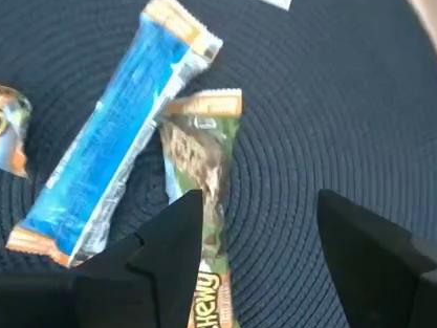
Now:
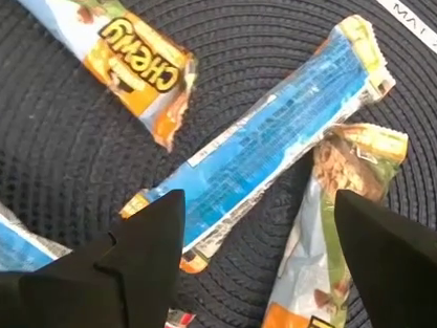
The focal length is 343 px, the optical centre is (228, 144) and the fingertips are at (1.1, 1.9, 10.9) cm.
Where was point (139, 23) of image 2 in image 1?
out of view
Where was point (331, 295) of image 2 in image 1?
[204, 250]
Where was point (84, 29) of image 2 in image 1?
out of view
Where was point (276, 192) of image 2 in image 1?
[146, 177]
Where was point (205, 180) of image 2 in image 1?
[65, 195]
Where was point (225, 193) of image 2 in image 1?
[85, 200]
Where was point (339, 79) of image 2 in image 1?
[157, 62]
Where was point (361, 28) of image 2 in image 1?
[167, 7]
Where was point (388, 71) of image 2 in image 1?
[212, 34]
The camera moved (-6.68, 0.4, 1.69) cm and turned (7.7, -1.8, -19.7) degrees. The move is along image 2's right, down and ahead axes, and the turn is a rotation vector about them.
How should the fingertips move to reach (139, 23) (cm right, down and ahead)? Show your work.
In image 1: out of view, so can't triangulate
Depth by eye ≈ 13.6 cm
Right of the camera = (x − centre x) × depth ÷ focal length = (139 − 228) × 13.6 ÷ 343 = -3.5 cm
Down from the camera = (y − centre y) × depth ÷ focal length = (23 − 144) × 13.6 ÷ 343 = -4.8 cm
From the fingertips = (right, down, depth) − fingertips = (-3.5, -4.8, 13.6) − (1.1, 1.9, 10.9) = (-4.6, -6.7, 2.7) cm
Between the fingers? no
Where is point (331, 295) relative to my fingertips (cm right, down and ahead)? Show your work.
In image 1: (204, 250)
Lens distortion: small
Corrected for the turn = (204, 250) rotated by (-7.7, 1.8, 19.7) degrees = (170, 288)
Parallax in x = 170 − 331 = -161 px
Pixels from centre = 170 − 228 = -58 px
Depth = (focal length × move right − pixels from centre × move ahead) ÷ parallax = (343 × (-6.68) − (-58) × 1.69) ÷ (-161) = (-2291.24 − (-98.02)) ÷ (-161) = -2193.22 ÷ (-161) = 13.6 cm
Right of the camera = (x − centre x) × depth ÷ focal length = (331 − 228) × 13.6 ÷ 343 = 4.1 cm
Down from the camera = (y − centre y) × depth ÷ focal length = (295 − 144) × 13.6 ÷ 343 = 6.0 cm
From the fingertips = (right, down, depth) − fingertips = (4.1, 6.0, 13.6) − (1.1, 1.9, 10.9) = (3.0, 4.1, 2.7) cm
Between the fingers? no
